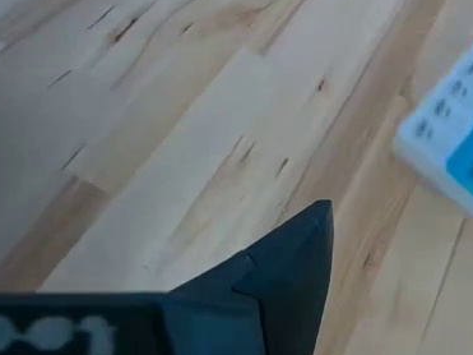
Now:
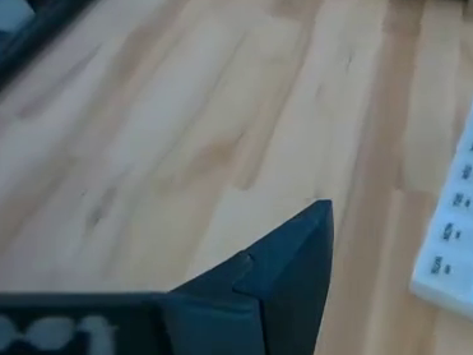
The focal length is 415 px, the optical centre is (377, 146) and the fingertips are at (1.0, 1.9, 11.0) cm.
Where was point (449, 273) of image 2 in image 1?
[430, 138]
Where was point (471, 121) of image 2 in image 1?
out of view
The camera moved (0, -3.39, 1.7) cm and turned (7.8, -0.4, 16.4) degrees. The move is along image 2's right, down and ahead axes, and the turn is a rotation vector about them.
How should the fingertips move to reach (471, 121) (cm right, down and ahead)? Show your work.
Same point in image 1: out of view, so can't triangulate
Depth by eye ≈ 32.6 cm
Right of the camera = (x − centre x) × depth / focal length = (471 − 377) × 32.6 / 415 = 7.4 cm
Down from the camera = (y − centre y) × depth / focal length = (121 − 146) × 32.6 / 415 = -2.0 cm
Offset = (right, down, depth) − fingertips = (7.4, -2.0, 32.6) − (1.0, 1.9, 11.0) = (6.4, -3.9, 21.6) cm
Is that point where the fingertips would close? no
